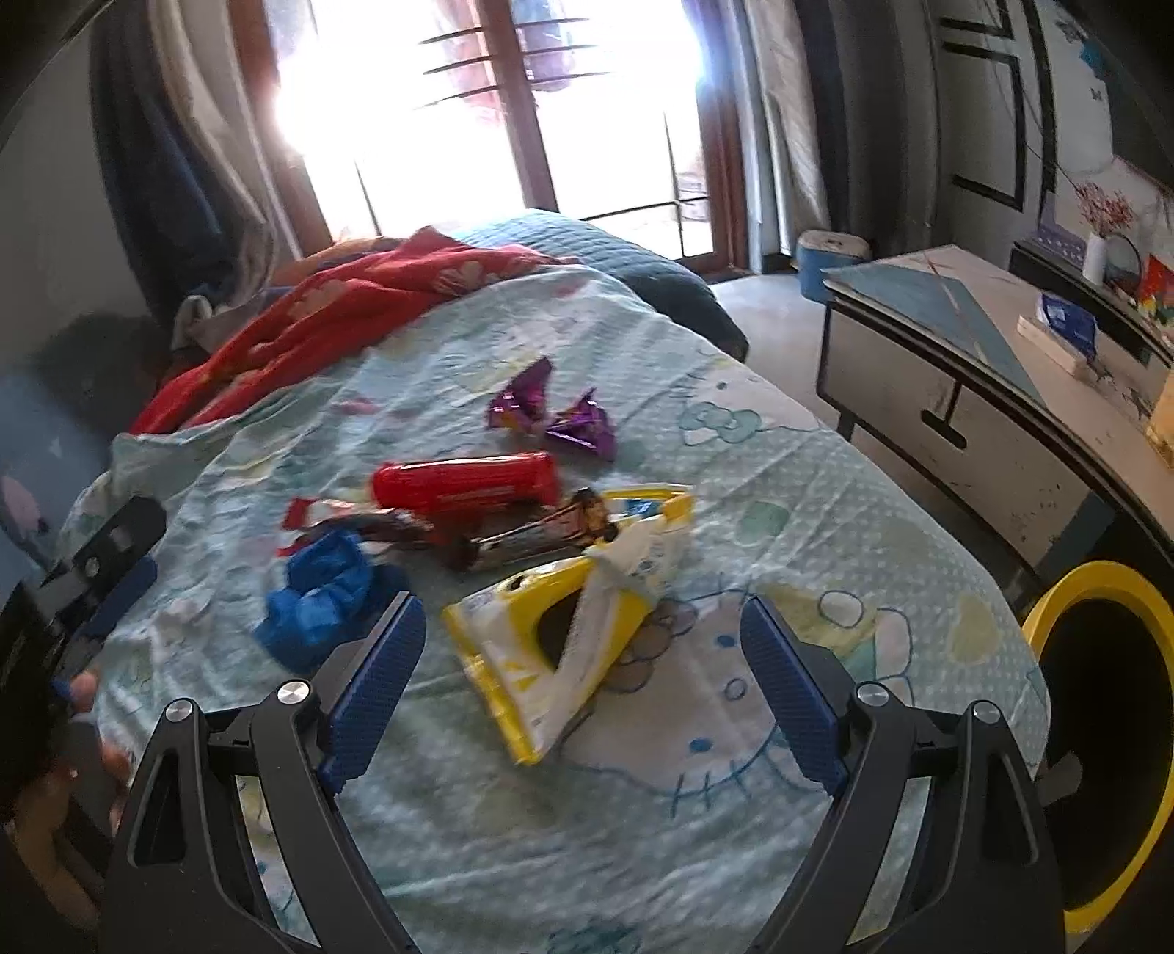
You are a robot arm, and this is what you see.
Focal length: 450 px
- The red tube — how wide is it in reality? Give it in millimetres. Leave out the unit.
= 25
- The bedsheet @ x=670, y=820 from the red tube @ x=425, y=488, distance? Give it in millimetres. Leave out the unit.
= 176
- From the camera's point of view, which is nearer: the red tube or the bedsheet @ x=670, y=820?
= bedsheet
